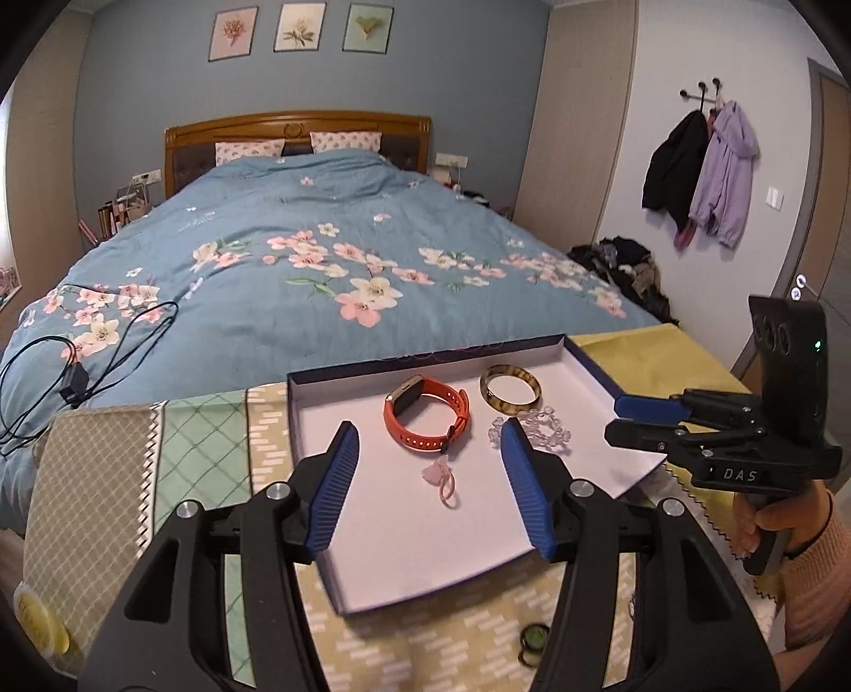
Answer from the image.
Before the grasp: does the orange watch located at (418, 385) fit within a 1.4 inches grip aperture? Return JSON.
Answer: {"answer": false}
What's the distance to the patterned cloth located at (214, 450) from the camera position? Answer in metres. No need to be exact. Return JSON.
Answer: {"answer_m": 0.20}
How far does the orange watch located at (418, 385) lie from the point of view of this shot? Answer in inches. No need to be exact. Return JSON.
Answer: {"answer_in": 11}
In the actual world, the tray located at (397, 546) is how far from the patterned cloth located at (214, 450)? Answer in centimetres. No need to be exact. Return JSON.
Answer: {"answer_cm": 16}
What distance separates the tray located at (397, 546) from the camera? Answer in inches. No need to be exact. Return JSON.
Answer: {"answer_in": 7}
